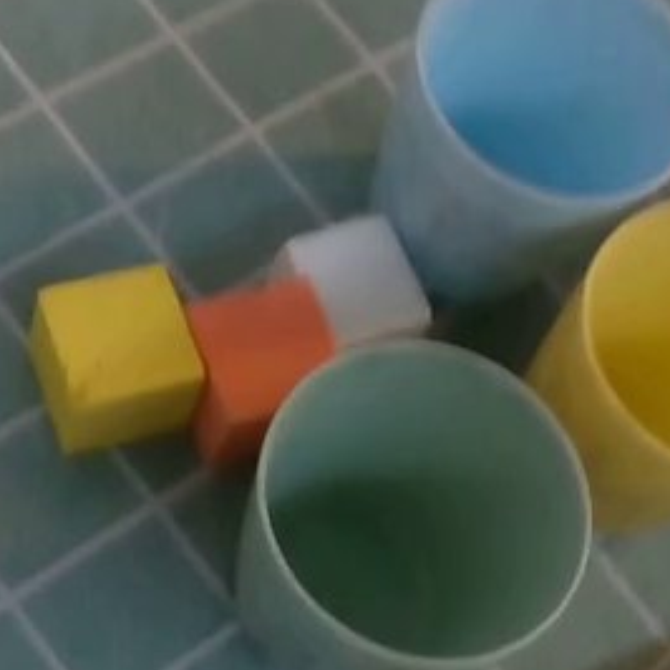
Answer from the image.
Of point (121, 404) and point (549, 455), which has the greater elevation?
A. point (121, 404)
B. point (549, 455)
B

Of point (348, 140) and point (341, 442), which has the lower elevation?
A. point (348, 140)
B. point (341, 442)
A

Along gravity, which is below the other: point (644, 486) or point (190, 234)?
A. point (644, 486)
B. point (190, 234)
B

